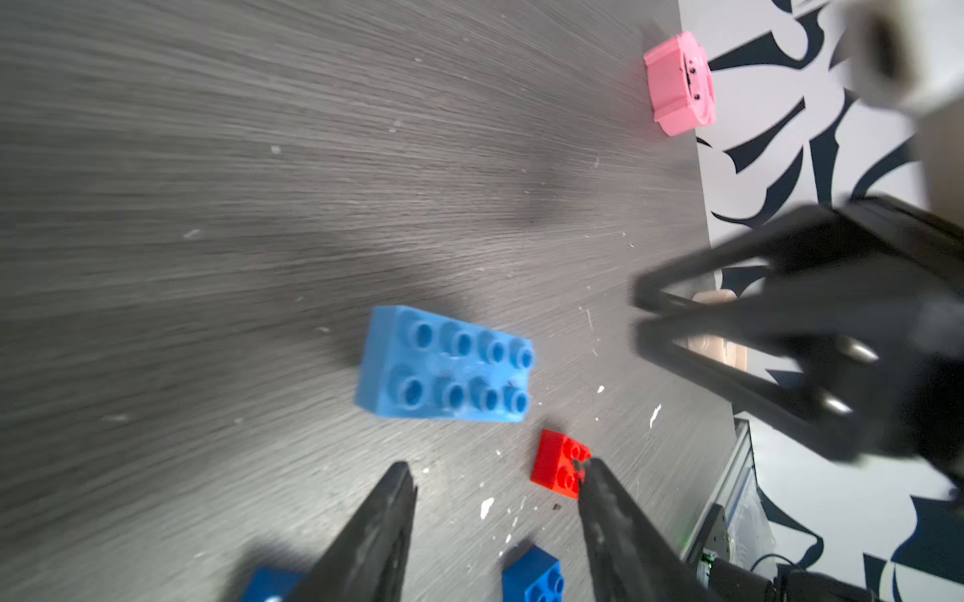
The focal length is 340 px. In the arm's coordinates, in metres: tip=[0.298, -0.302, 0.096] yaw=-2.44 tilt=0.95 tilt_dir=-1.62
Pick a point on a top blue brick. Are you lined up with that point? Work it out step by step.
Top blue brick: pixel (450, 368)
Going straight down, the gripper lands at: (371, 432)
Gap right in the picture ≈ -0.002 m
Gap up in the picture ≈ 0.028 m
Picture right, in the arm's axes = (cos(yaw), sin(yaw)) = (cos(-2.44), sin(-2.44)) = (-0.764, -0.645)
Picture up, in the arm's axes = (-sin(yaw), cos(yaw)) = (0.645, -0.764)
Move = gap right × picture right + gap up × picture up = -0.002 × (-0.764, -0.645) + 0.028 × (0.645, -0.764) = (0.020, -0.020) m
New position = tip + move = (0.298, -0.302) + (0.020, -0.020) = (0.318, -0.322) m
Distance to move = √(0.020² + (-0.020)²) = 0.028 m
Lined up (within 0.02 m)? 0.028 ≥ 0.02, so no
